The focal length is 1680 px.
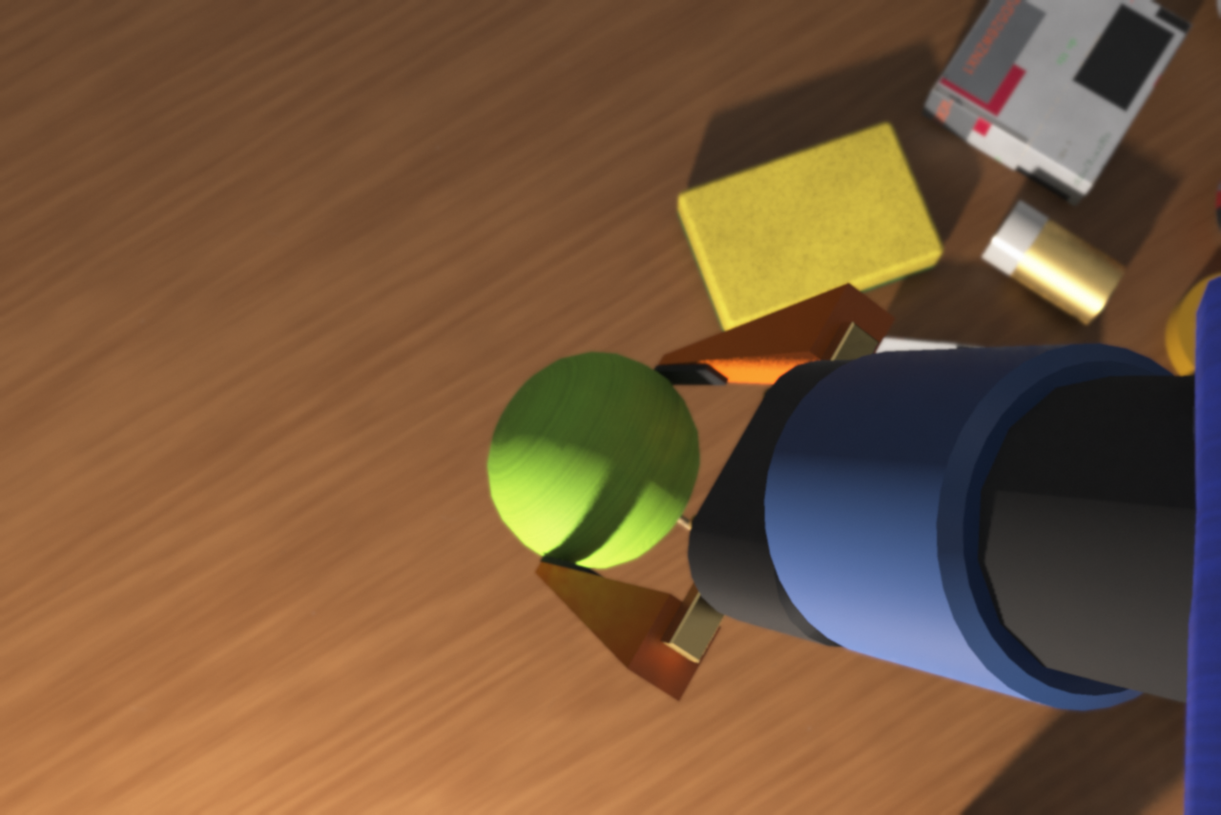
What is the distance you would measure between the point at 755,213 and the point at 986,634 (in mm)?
564

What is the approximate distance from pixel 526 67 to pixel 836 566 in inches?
23.79

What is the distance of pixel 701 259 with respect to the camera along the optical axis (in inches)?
32.25

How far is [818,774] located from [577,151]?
33.1 centimetres

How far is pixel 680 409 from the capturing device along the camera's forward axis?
46.7 cm

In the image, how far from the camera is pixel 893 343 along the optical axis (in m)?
0.804

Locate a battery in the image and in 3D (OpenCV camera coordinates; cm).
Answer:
(1054, 262), at (21.4, -7.0, 80.7)

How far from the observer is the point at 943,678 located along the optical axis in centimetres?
79.7

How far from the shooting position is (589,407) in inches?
17.79

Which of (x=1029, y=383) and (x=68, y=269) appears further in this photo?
(x=68, y=269)

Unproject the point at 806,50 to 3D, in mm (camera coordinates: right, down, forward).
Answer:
(101, -184, 866)

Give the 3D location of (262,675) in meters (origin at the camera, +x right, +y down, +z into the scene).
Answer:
(-0.166, 0.128, 0.800)

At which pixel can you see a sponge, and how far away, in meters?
(809, 225), 0.818 meters

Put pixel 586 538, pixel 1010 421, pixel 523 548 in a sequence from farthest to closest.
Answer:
pixel 523 548 → pixel 586 538 → pixel 1010 421

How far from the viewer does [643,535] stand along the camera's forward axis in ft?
1.511

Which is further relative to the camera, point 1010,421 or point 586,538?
point 586,538

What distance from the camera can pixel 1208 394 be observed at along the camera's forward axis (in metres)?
0.220

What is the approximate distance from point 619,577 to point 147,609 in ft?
0.747

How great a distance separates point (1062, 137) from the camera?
2.695ft
